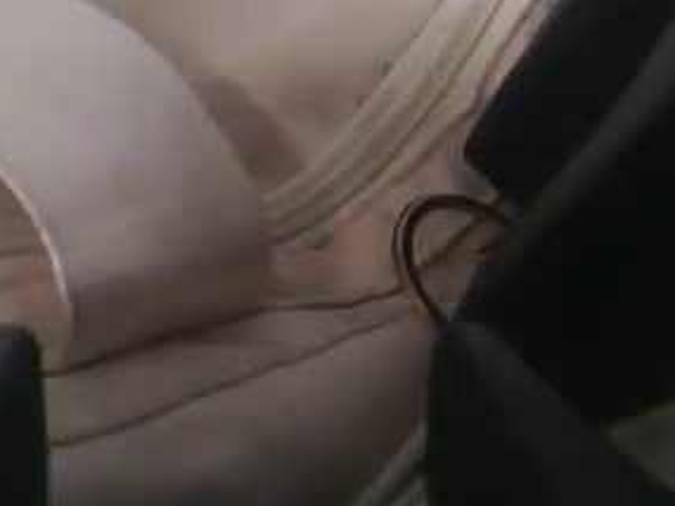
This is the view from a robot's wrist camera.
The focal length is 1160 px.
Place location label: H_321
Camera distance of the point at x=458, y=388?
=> About 12.1 cm
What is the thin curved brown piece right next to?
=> It is next to the black gripper part on the right.
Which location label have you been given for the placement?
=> H_321
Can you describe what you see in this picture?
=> A blurry close-up shows pale pinkish, fabric-like material with dark seam-like lines and a cream band, with a thin curved brown piece and black gripper parts at the edges.
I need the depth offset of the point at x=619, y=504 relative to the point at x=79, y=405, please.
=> About -5.1 cm
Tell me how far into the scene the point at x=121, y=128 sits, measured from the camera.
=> About 15.1 cm
